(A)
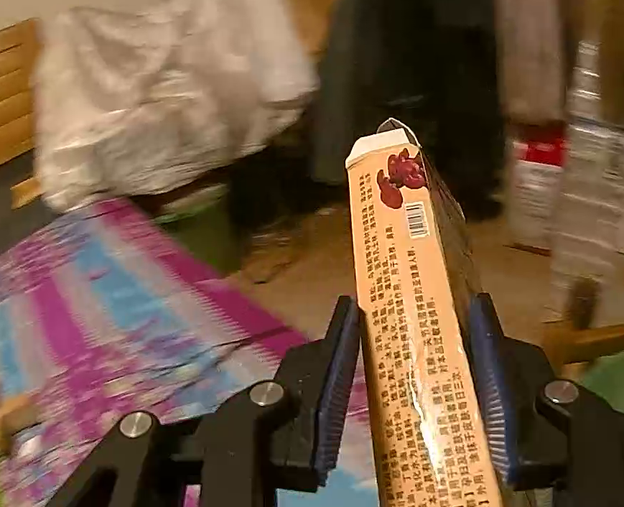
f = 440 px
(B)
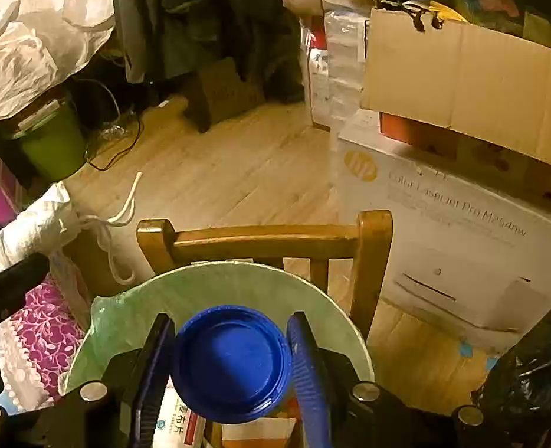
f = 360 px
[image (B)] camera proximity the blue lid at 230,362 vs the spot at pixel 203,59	The blue lid at 230,362.
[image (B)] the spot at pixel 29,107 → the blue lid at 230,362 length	141.5 cm.
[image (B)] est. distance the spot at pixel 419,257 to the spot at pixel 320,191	53.6 cm.
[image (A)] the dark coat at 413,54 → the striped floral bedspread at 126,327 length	93.9 cm.
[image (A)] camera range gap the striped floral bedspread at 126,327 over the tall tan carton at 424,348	45.1 cm.
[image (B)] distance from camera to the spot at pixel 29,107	108.5 cm.
